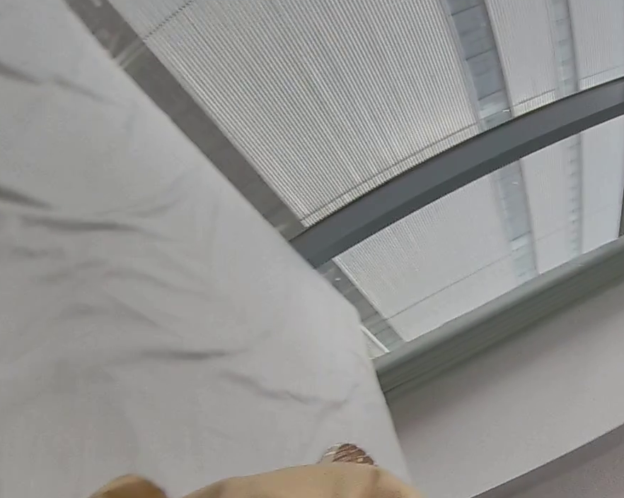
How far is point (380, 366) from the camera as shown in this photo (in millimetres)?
1877

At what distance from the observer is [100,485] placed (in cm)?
32.7

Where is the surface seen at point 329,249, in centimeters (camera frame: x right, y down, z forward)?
(6.6, 0.2, 148.3)

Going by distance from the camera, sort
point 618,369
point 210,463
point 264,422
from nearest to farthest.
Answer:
point 210,463 < point 264,422 < point 618,369

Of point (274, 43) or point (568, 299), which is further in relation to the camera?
point (568, 299)

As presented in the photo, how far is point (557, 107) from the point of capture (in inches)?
50.90

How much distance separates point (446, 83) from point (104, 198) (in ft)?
3.728

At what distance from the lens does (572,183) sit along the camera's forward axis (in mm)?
1472

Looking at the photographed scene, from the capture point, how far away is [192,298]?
0.688 m

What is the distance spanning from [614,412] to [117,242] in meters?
2.119

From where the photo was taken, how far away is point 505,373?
177.9cm

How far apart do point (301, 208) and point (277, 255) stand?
1.119ft

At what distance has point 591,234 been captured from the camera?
5.445 ft

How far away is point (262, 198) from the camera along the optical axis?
1.453 m

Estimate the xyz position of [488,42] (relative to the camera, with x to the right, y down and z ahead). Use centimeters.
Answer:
(55.3, -76.3, 117.0)

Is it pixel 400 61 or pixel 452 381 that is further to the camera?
pixel 452 381

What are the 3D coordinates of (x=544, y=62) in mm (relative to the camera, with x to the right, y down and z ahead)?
(808, -775, 1209)

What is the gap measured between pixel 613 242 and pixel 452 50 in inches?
54.11

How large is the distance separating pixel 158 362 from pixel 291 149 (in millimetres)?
988

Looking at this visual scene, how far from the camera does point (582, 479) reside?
1629 mm

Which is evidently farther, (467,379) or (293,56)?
(467,379)

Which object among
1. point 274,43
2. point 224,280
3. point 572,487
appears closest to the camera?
point 224,280

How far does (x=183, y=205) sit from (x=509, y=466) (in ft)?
6.096
